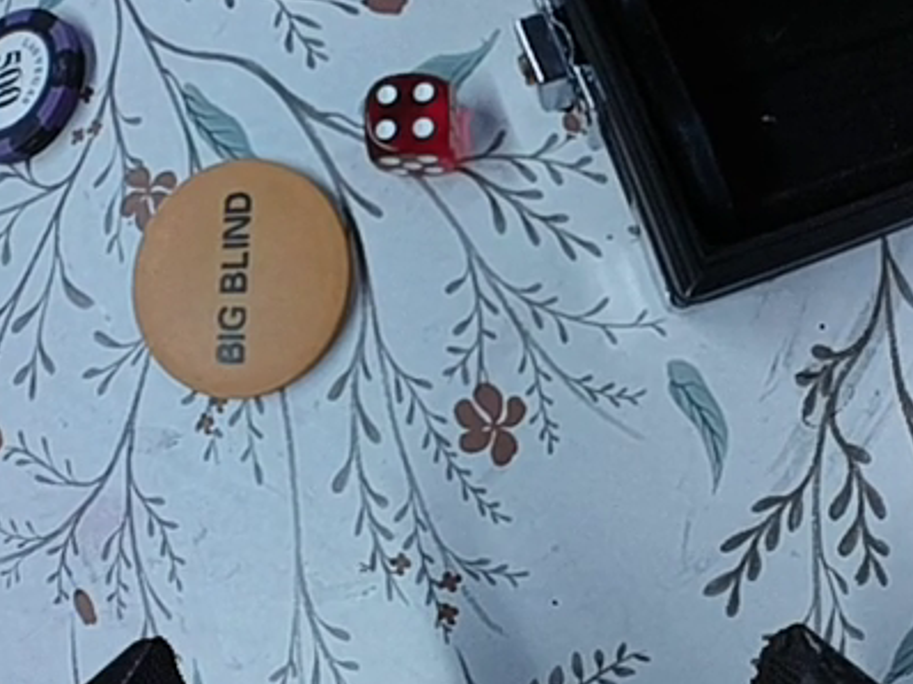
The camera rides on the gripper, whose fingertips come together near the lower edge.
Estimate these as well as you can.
Aligning the claw with the chip at x=26, y=74 in the gripper's frame takes 10.6 cm left and 6.2 cm up.
The approach-axis offset between the TCP and the red die at x=407, y=109 is 7.8 cm.
Relative to the gripper, the red die at x=407, y=109 is on the left.
